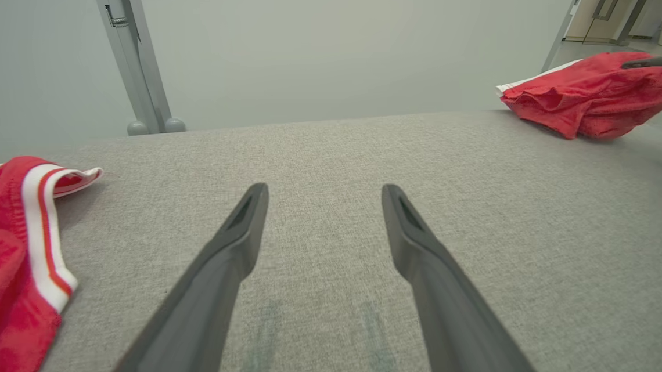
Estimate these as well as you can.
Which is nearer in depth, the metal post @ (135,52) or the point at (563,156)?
Looks like the point at (563,156).
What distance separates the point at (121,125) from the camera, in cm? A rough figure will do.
I'd say 52 centimetres.
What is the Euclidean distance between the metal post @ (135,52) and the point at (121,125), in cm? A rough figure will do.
I'd say 15 centimetres.
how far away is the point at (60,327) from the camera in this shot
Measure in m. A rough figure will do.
Roughly 0.12 metres from the viewpoint.
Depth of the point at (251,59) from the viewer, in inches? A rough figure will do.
Approximately 21 inches.
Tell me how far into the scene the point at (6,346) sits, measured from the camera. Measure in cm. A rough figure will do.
Estimated at 10 centimetres.
